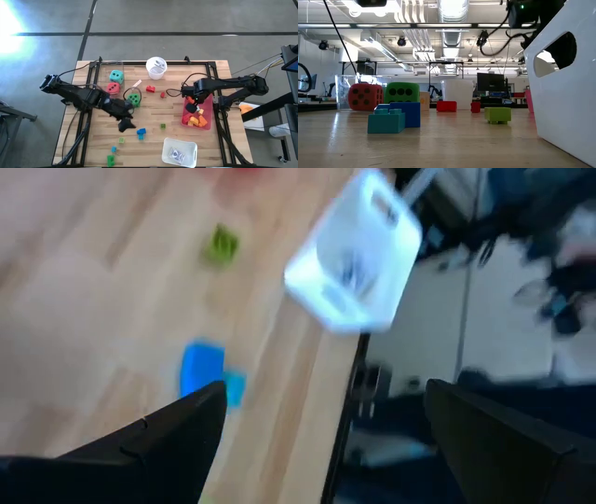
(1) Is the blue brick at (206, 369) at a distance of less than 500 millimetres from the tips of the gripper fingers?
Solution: yes
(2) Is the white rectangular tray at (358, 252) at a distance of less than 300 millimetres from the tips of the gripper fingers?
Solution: no
